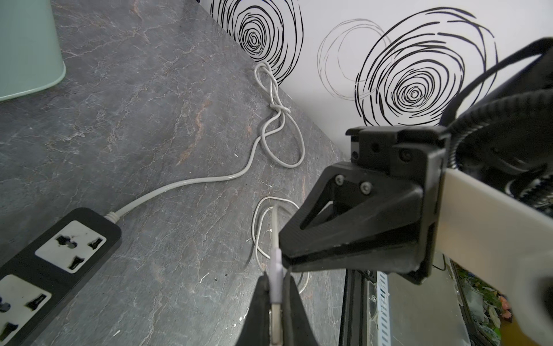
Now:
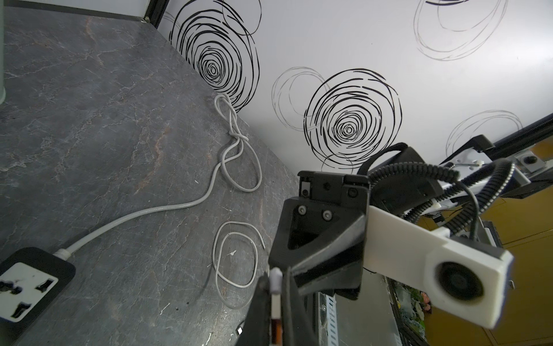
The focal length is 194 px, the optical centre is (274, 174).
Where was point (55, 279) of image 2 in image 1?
[104, 239]
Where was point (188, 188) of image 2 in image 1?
[228, 161]
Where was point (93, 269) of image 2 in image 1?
[140, 233]
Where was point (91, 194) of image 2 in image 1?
[138, 163]
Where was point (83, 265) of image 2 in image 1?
[131, 229]
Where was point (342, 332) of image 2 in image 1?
[395, 328]
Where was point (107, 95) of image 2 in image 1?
[152, 70]
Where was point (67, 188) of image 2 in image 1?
[118, 157]
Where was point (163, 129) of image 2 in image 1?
[203, 102]
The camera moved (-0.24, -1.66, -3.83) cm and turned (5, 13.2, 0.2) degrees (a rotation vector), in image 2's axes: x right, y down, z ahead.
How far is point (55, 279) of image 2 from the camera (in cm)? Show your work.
In image 1: (104, 239)
Lens distortion: small, but non-square pixels can throw off triangulation
Estimated depth ≈ 17.9 cm
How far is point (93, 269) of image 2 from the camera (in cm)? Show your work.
In image 1: (140, 233)
Lens distortion: small, but non-square pixels can throw off triangulation
Estimated depth ≈ 22.3 cm
